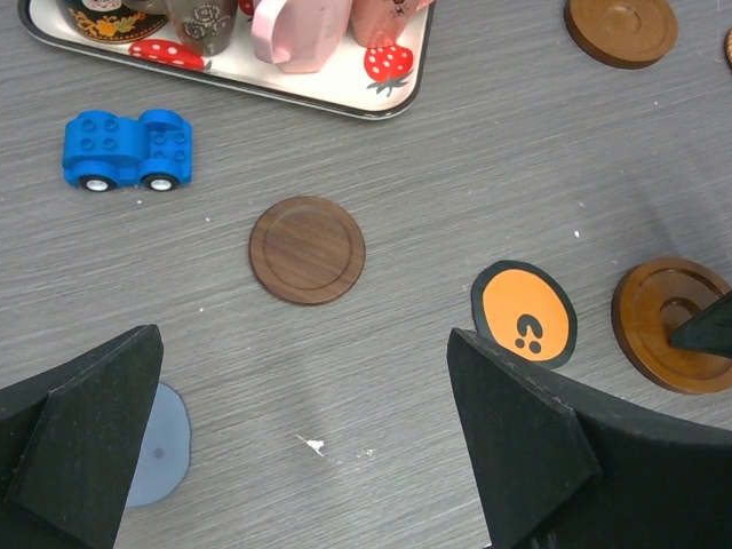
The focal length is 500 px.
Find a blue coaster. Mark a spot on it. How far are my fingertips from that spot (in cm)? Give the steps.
Where the fingertips would meet: pixel (301, 336), depth ≈ 14.9 cm
Blue coaster: pixel (165, 446), depth ≈ 33.4 cm
Ahead = object depth - fingertip depth = 33.4 - 14.9 = 18.5 cm
Right of the fingertips ≈ -9.7 cm
Down from the fingertips ≈ 9.8 cm
Straight-line distance = sqrt(ahead^2 + right^2 + down^2) = sqrt(18.5^2 + (-9.7)^2 + 9.8^2) = 23.1 cm
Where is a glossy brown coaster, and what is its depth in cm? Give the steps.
Pixel: (307, 248)
Edge pixels: (249, 250), (365, 250)
Apparent size = 365 - 249 = 116 px
Actual size ≈ 8.9 cm
Distance = focal length * actual size / apparent size = 500 * 8.9 / 116 = 38.4 cm
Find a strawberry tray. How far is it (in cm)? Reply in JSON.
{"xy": [364, 86], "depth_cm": 43.7}
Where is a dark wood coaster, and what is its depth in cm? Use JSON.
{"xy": [623, 31], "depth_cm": 47.8}
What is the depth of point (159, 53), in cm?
42.9
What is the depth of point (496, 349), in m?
0.12
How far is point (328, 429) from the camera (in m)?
0.35
